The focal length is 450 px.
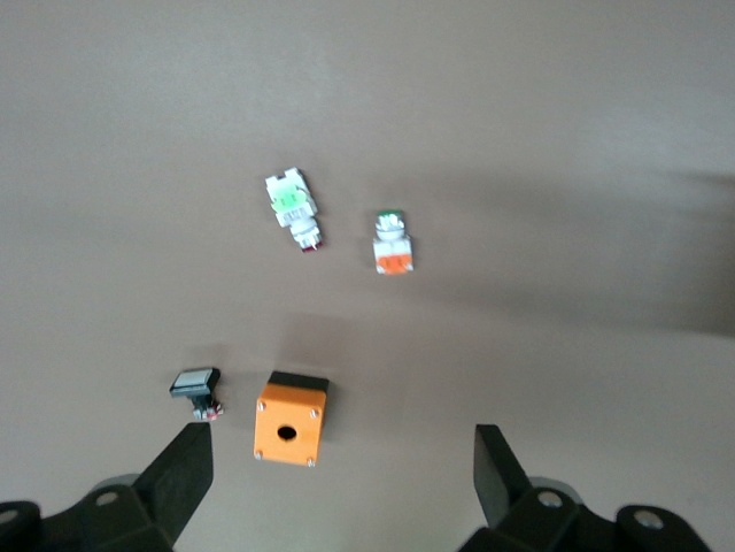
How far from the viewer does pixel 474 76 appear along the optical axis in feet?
1.410

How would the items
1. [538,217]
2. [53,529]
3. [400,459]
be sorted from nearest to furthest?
[53,529], [538,217], [400,459]

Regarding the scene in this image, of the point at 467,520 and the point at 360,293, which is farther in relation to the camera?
the point at 467,520

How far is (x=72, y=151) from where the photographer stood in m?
0.468

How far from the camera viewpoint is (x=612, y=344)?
508 mm

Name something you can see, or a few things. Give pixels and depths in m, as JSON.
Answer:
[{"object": "red button", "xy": [292, 206], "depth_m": 0.449}, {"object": "black mushroom button", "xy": [196, 386], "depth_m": 0.516}, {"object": "orange box", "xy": [289, 419], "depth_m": 0.483}]

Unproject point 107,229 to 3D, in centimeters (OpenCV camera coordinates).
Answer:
(-29.4, -5.7, 49.2)

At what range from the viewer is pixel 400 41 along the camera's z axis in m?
0.424

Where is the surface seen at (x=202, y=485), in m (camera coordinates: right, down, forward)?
(-0.054, 0.066, 0.143)

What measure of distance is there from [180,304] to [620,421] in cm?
54.6

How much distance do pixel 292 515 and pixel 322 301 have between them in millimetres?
317

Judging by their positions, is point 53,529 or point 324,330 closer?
point 53,529

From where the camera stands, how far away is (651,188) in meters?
0.453

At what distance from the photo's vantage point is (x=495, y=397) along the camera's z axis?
53.5cm

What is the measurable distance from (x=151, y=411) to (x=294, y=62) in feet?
1.478

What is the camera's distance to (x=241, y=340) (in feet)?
1.733

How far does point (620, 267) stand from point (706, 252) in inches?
3.52

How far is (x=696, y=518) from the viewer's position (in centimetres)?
57.6
